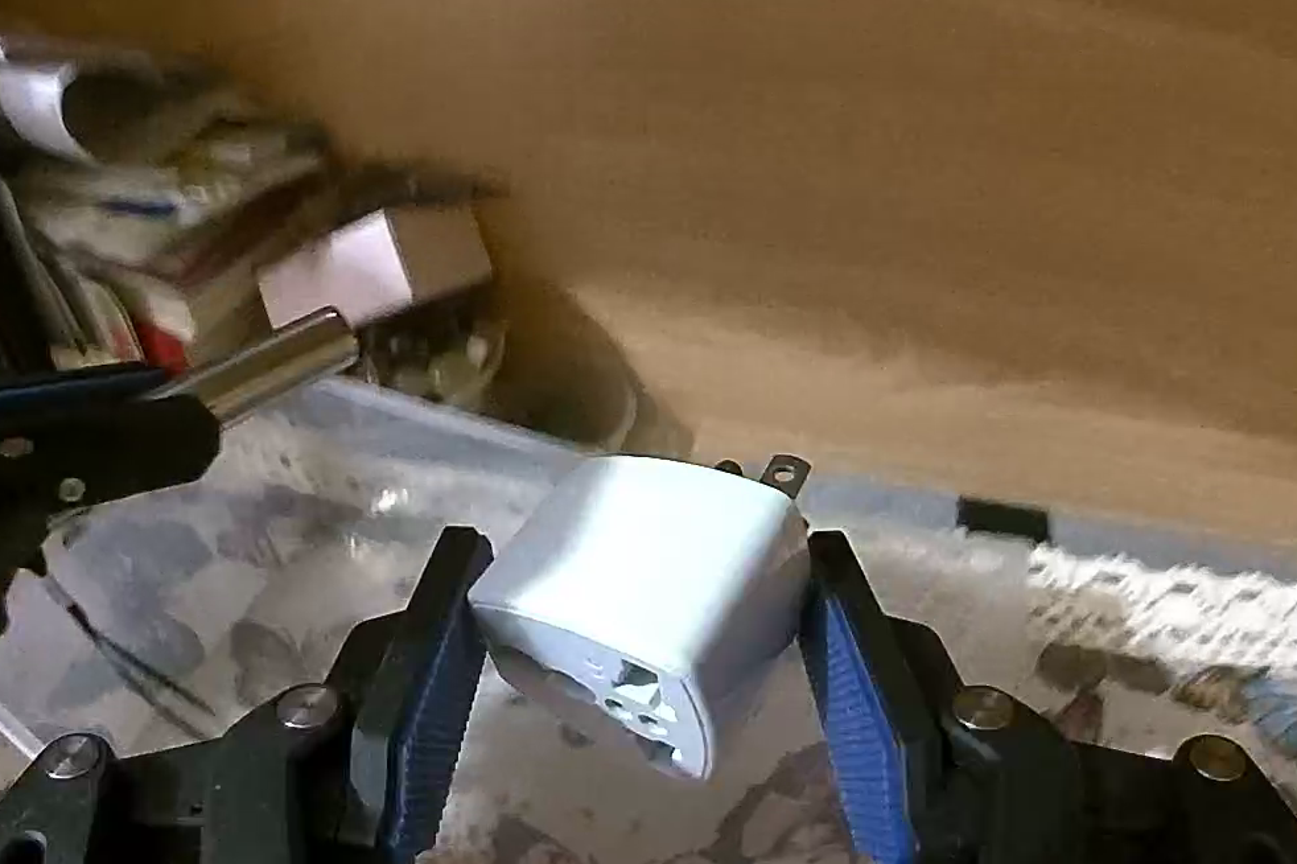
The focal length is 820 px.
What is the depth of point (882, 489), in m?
0.309
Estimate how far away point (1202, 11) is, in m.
0.210
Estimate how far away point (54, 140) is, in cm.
24.6
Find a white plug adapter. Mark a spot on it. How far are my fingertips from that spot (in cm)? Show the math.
Where the fingertips would meet: pixel (646, 580), depth ≈ 12.9 cm
White plug adapter: pixel (647, 597), depth ≈ 9.5 cm
Ahead = object depth − fingertip depth = 9.5 − 12.9 = -3.4 cm
Right of the fingertips ≈ 0.0 cm
Down from the fingertips ≈ -0.7 cm
Total distance = √(ahead² + right² + down²) = √((-3.4)² + 0.0² + (-0.7)²) = 3.5 cm
